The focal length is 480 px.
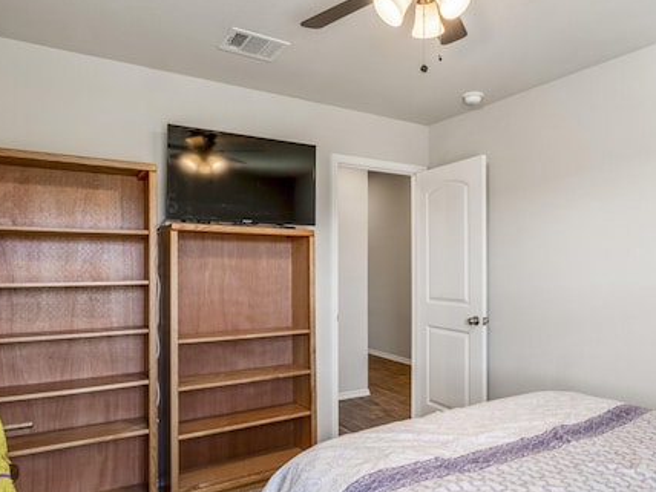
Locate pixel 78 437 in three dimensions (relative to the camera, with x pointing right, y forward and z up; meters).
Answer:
(-1.23, 2.47, -0.96)

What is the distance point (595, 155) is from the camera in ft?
8.79

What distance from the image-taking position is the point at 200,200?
289 cm

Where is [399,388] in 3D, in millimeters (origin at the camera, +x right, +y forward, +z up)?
(786, 5154, -1564)

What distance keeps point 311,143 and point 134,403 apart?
204 cm

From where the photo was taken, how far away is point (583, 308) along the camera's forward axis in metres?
2.70

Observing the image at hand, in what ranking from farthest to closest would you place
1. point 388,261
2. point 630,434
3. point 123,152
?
point 388,261, point 123,152, point 630,434

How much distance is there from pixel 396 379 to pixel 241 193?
11.3ft

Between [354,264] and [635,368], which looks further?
[354,264]

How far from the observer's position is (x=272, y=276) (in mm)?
3287

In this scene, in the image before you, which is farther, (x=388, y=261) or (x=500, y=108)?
(x=388, y=261)

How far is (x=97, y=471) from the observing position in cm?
271

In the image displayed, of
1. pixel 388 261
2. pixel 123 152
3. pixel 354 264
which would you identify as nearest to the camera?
pixel 123 152

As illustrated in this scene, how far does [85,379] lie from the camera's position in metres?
2.67

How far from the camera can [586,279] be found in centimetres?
270

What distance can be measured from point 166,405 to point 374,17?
238cm

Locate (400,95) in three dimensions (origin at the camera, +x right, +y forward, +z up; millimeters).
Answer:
(505, 3309, 1022)

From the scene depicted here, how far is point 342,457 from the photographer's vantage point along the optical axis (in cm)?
153

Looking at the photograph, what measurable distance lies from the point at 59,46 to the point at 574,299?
3.20m

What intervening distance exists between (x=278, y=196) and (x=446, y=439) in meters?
1.93

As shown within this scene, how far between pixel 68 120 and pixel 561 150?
112 inches

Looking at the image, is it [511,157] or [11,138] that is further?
[511,157]

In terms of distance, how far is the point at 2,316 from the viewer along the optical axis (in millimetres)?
2556
